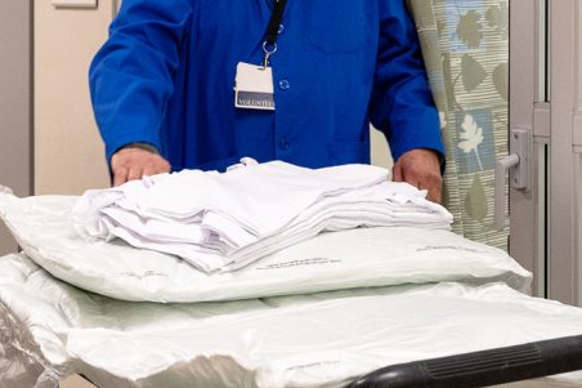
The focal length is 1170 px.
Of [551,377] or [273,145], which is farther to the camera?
[273,145]

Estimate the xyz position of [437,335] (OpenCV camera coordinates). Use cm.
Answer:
(13, 12, 103)

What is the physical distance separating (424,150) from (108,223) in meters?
0.75

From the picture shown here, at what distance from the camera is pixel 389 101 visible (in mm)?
2179

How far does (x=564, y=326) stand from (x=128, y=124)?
38.8 inches

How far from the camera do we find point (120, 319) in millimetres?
1296

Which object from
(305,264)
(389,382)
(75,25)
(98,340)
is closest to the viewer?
(389,382)

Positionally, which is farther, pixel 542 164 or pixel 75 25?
pixel 75 25

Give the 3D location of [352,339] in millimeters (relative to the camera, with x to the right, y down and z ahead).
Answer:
(55, 129, 1057)

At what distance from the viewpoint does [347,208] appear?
1.47 metres

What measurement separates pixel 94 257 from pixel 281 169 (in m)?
0.34

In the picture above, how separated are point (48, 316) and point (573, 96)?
3.11 feet

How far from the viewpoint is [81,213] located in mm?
1508

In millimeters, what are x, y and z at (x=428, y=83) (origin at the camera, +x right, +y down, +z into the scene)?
(246, -199, 2102)

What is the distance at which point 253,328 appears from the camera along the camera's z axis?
1.14m

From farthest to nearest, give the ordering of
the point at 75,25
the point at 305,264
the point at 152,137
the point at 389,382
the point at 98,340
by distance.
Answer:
the point at 75,25
the point at 152,137
the point at 305,264
the point at 98,340
the point at 389,382

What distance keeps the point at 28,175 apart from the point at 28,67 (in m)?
0.29

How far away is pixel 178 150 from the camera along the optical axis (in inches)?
87.2

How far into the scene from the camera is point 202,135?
2.20 m

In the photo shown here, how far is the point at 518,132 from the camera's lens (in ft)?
6.32

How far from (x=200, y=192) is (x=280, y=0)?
754mm

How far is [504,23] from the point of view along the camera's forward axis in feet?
6.48
